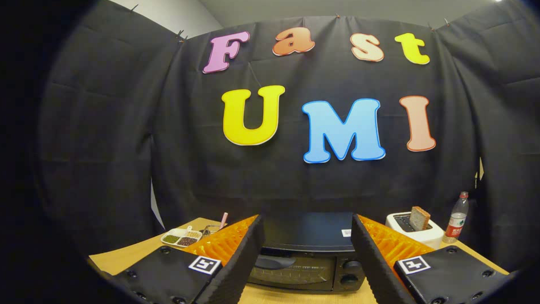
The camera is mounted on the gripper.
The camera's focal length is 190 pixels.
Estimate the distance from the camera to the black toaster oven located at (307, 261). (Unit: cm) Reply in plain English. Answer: From where the picture was taken, the black toaster oven located at (307, 261) is about 29.4 centimeters away.
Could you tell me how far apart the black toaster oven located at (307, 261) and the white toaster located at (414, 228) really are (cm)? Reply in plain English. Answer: Going straight from the black toaster oven located at (307, 261) to the white toaster located at (414, 228) covers 29.9 centimeters.
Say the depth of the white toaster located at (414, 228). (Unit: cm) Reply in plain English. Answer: Along the camera's viewing axis, the white toaster located at (414, 228) is 33.4 centimeters out.
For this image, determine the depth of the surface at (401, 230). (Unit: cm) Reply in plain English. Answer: In camera coordinates, the surface at (401, 230) has a depth of 33.2 centimeters.
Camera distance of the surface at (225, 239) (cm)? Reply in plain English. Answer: The depth of the surface at (225, 239) is 10.9 centimeters.
